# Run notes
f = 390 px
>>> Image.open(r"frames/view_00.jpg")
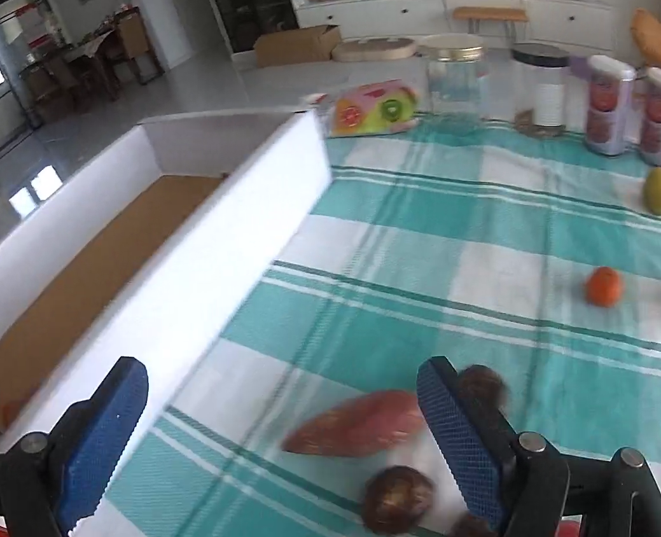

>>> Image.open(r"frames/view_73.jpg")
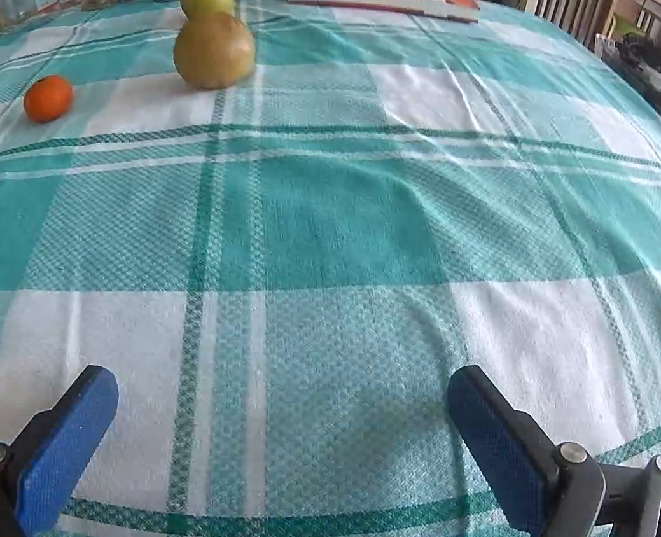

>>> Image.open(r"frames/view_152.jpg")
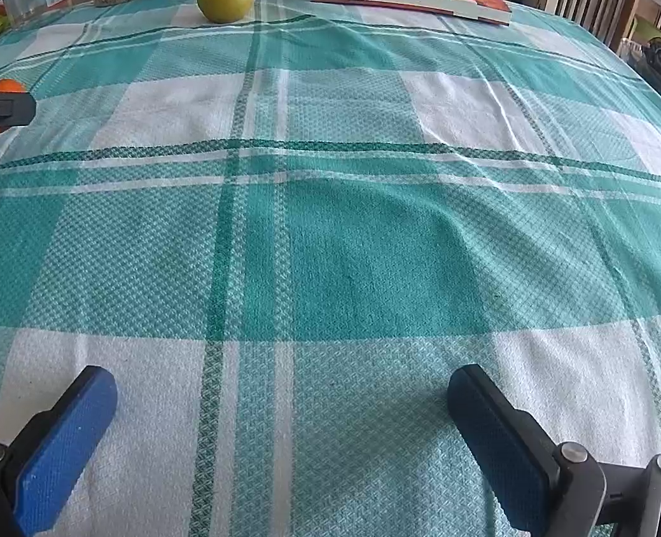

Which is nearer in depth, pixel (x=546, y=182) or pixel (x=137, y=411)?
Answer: pixel (x=137, y=411)
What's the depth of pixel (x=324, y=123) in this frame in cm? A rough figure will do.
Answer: 19
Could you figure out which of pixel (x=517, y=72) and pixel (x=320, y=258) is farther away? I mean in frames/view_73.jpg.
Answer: pixel (x=517, y=72)
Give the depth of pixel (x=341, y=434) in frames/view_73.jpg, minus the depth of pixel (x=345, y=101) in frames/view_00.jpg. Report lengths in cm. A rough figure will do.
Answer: -43
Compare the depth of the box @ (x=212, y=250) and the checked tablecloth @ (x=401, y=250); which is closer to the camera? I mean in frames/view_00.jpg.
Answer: box
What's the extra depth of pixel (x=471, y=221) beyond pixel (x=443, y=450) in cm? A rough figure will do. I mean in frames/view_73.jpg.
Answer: 6
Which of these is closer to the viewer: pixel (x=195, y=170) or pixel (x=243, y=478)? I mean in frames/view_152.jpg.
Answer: pixel (x=243, y=478)
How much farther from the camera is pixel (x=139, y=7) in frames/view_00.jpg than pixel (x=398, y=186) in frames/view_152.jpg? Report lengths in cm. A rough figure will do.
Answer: 308
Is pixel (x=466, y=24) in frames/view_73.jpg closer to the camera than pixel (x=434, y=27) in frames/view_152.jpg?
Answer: No
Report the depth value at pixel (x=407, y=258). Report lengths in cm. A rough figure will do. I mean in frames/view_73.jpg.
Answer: 15
